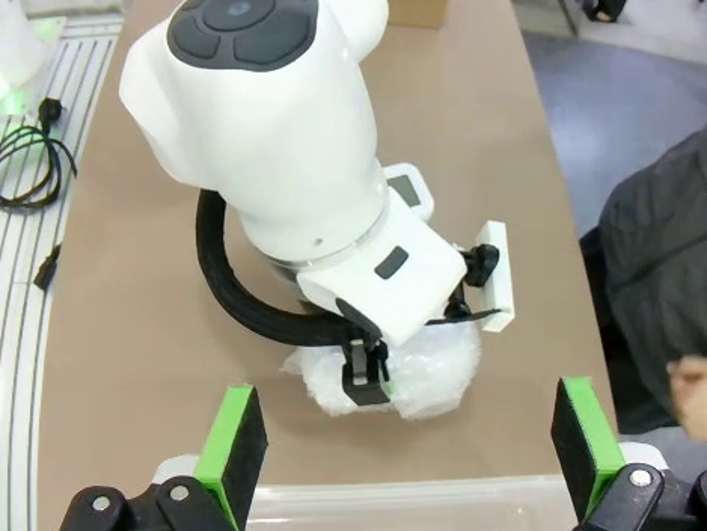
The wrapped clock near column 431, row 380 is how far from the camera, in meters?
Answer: 0.452 m
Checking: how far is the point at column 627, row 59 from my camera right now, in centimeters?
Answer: 210.4 cm
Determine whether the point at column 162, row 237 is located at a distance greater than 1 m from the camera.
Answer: no
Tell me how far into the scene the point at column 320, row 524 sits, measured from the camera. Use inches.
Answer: 18.2 in
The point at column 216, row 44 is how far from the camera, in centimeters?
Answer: 20.5 cm
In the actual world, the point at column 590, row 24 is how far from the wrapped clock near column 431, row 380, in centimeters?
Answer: 232.6 cm
